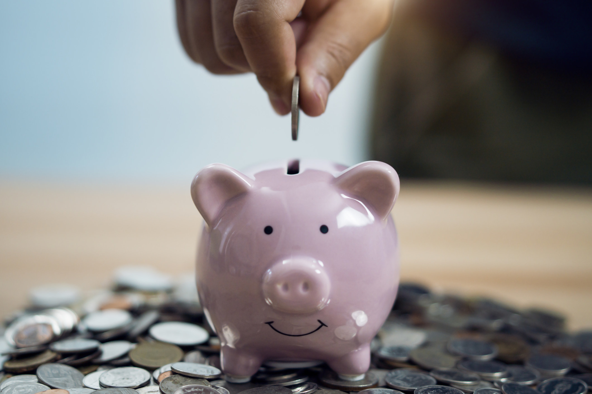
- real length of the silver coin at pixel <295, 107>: 2.6 cm
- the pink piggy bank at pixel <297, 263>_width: 7.3 cm
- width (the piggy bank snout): 2.3 cm
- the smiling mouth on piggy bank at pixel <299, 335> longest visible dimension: 2.3 cm
